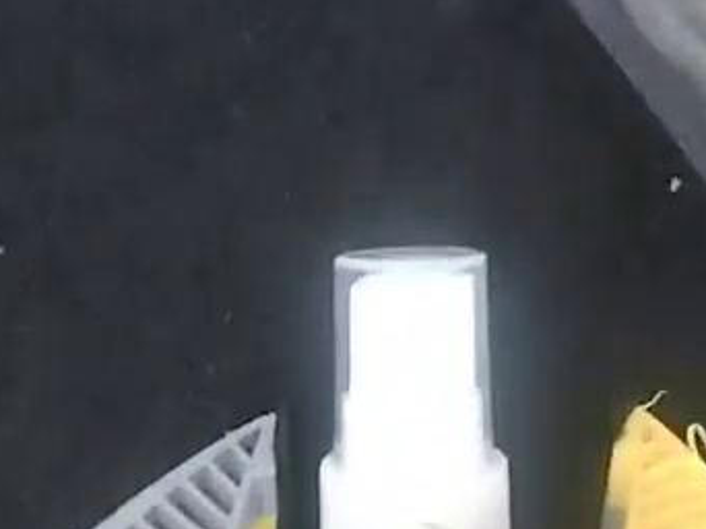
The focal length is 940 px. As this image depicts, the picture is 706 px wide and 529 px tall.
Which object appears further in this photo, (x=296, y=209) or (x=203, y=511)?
(x=296, y=209)

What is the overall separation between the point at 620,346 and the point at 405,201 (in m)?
0.040

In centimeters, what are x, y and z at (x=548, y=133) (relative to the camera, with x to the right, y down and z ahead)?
(2.8, -1.9, 13.5)

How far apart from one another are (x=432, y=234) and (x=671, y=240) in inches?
1.44

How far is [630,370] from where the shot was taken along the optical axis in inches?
5.57

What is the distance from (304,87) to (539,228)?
0.040 meters

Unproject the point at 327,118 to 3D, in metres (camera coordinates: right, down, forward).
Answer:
(-0.004, -0.020, 0.131)

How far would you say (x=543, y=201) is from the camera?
13.7 centimetres

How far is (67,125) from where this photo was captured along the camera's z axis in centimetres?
12.8

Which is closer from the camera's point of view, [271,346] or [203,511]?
[203,511]

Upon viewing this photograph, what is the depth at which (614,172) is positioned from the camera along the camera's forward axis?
13.7 cm

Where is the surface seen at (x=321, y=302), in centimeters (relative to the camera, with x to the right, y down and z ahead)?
(-0.5, 0.6, 13.6)

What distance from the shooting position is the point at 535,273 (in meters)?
0.138

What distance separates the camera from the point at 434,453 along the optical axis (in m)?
0.113

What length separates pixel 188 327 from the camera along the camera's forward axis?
134 mm

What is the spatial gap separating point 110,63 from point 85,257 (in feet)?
0.087

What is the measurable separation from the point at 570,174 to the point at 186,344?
0.061m

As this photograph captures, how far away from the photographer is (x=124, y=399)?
0.135 metres

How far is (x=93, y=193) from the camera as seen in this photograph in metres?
0.130

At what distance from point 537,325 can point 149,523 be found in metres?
0.064

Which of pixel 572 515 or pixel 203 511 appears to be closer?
pixel 203 511
